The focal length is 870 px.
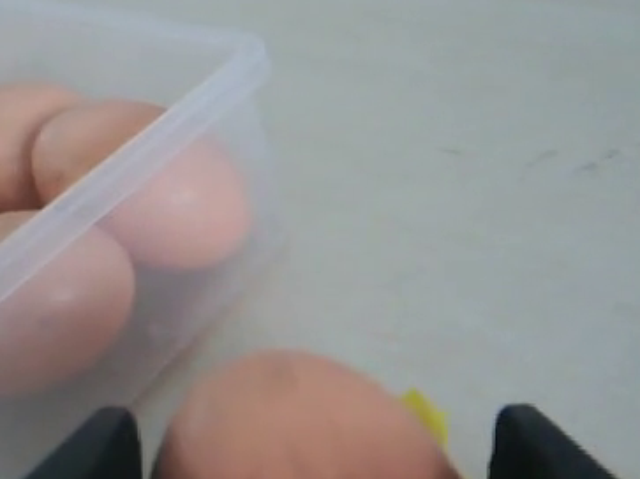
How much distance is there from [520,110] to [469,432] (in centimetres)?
12.7

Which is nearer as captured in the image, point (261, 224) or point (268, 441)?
point (268, 441)

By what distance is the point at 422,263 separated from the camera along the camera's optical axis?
0.231m

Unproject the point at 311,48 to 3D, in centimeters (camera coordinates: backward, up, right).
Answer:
(-34.5, 7.6, -0.3)

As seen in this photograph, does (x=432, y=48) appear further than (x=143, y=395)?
Yes

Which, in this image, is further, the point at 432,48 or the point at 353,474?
the point at 432,48

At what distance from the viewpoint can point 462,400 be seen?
0.631 feet

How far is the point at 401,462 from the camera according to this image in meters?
0.104

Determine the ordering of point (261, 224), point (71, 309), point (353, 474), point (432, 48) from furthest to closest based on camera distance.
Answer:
point (432, 48), point (261, 224), point (71, 309), point (353, 474)

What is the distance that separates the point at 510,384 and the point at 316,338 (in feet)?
0.164

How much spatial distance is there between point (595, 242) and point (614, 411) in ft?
0.179

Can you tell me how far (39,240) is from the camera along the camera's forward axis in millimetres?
175

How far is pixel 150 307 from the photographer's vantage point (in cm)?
21.2

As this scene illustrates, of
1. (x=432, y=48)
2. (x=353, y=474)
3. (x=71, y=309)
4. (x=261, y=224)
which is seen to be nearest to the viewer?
(x=353, y=474)

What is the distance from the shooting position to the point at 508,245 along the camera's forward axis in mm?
228

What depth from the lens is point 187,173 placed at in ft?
0.675

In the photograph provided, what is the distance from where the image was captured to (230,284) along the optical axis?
237 mm

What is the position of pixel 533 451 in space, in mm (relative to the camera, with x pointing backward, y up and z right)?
(-100, -24, 24)

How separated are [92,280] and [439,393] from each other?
8.1cm

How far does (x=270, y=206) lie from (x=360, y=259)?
2.9 centimetres

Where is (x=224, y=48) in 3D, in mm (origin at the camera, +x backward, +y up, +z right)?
(-220, 48, -24)

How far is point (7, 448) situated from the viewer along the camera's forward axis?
193mm

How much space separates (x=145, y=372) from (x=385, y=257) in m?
0.070
